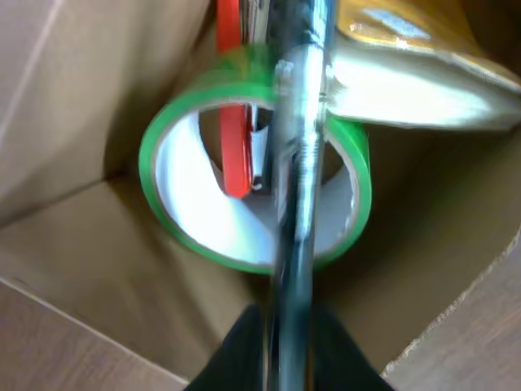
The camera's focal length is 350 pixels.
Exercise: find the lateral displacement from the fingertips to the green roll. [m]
left 0.034 meters
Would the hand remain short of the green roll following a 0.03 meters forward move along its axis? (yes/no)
yes
